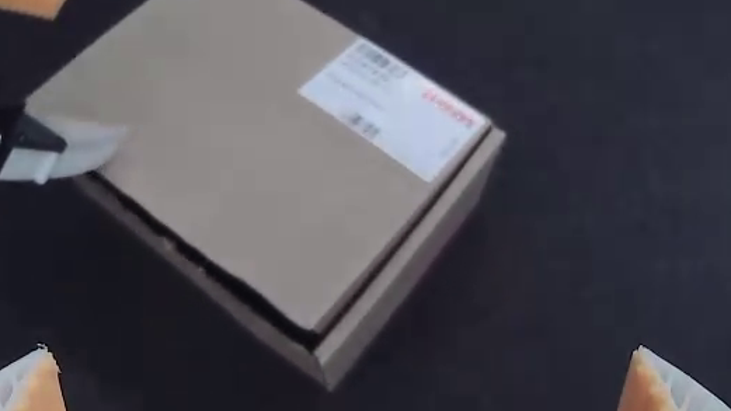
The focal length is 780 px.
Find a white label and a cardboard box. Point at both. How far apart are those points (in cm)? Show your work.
White label: pixel (365, 89), depth ≈ 32.3 cm
Cardboard box: pixel (299, 170), depth ≈ 30.9 cm
Offset across the image ≈ 4.5 cm
Depth offset = 32.3 - 30.9 = 1.4 cm
Distance = √(offset across the image² + depth offset²) = √(4.5² + 1.4²) = 4.7 cm
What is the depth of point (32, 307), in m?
0.400
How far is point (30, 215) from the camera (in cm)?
41.7
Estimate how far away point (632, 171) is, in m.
0.413
